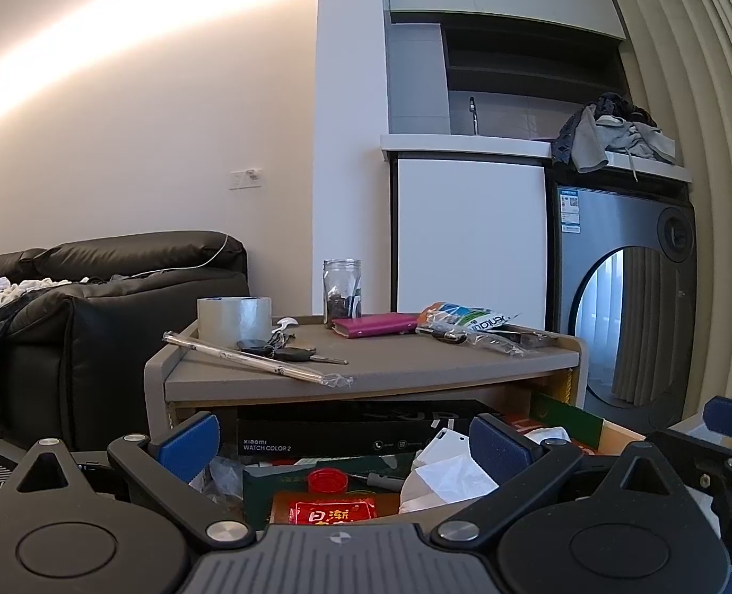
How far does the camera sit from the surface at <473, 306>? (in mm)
1159

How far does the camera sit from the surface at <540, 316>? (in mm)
1133

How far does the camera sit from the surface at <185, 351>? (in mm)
370

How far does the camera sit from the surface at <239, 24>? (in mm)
1745

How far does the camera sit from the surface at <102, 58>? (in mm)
1830

